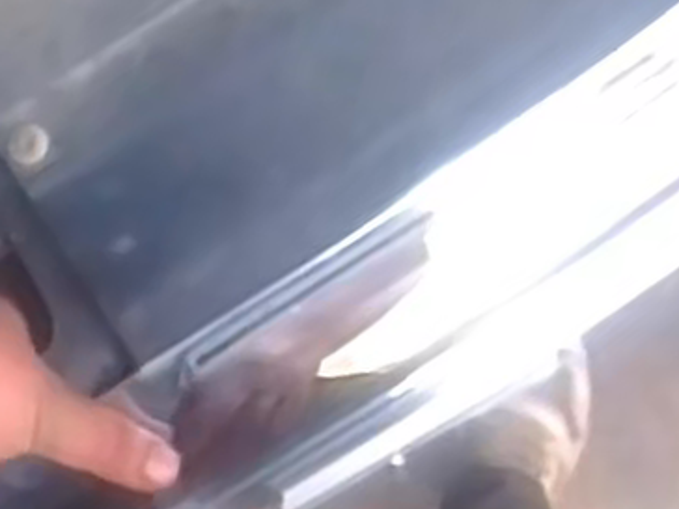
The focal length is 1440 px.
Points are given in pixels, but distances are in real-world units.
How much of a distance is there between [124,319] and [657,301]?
2.708 ft

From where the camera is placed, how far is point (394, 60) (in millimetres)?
503

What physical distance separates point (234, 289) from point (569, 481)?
0.824m

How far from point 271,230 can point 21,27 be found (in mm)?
112

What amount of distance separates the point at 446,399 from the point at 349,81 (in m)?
0.327

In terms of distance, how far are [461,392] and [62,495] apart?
0.296 metres

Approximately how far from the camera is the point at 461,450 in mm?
1259

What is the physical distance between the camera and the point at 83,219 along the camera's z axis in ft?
1.660

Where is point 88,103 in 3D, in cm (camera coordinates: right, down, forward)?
(-8.7, -5.3, 49.5)

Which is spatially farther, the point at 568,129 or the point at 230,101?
the point at 568,129

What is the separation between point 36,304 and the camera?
0.533 m

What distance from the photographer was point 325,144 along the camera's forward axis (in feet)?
1.641

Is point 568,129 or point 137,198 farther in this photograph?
point 568,129

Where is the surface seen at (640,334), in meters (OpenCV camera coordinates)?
(0.257, 0.068, 1.264)

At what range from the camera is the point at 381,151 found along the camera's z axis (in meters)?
0.506

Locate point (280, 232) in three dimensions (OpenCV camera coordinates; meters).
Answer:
(-0.021, -0.008, 0.507)

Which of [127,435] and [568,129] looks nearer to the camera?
[127,435]

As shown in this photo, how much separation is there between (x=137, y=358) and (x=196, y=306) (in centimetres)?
3.0

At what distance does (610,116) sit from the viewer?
78.9cm

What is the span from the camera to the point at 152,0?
488 mm

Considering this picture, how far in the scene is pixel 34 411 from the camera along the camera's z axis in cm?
49.8
